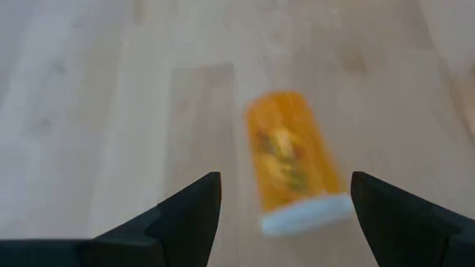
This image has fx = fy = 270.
Q: Please state the horizontal and vertical adjustment that aligns the gripper's axis with the toppled bottle located at x=290, y=160.
A: right by 0.3cm / up by 0.0cm
Q: In the direction the fingers point, how far is the toppled bottle located at x=290, y=160 ahead of the jaws?
(A) 8.5cm (B) 4.5cm (C) 16.2cm (D) 2.3cm
A: D
